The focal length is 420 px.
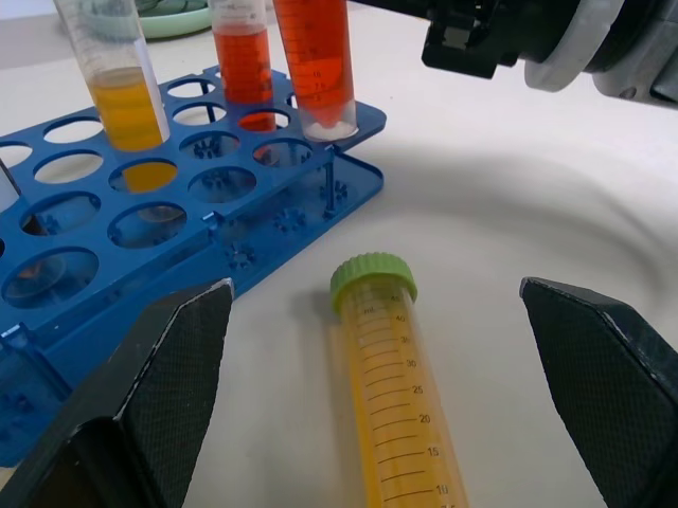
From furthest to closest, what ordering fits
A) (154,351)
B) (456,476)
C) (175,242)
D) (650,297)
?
1. (650,297)
2. (175,242)
3. (456,476)
4. (154,351)

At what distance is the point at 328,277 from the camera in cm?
19.9

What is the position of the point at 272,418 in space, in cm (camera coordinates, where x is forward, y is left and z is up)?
(14.8, 2.4, -5.8)

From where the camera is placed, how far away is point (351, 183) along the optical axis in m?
0.250

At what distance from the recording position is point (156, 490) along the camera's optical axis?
61 millimetres

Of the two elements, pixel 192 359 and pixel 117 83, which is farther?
pixel 117 83

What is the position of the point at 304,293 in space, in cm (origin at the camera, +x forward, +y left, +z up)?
(19.2, 1.6, -1.7)

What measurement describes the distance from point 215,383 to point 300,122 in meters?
0.166

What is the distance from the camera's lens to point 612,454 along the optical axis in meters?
0.069

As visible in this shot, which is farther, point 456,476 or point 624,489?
point 456,476

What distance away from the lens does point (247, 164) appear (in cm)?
18.7

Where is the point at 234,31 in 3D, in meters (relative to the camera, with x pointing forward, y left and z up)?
(0.215, 0.054, 0.116)

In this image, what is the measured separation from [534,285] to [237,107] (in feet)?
0.629

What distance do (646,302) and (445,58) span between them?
0.471 ft

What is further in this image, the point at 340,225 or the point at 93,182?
the point at 340,225

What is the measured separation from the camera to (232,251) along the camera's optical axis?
20.5 centimetres

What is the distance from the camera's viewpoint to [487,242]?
0.711 feet

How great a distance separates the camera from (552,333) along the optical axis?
0.290ft

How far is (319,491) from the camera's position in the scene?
131 mm

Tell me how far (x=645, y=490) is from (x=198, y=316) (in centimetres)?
7.8

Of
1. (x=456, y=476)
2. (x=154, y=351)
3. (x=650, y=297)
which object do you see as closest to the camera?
(x=154, y=351)

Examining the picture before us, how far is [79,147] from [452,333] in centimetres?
19.2
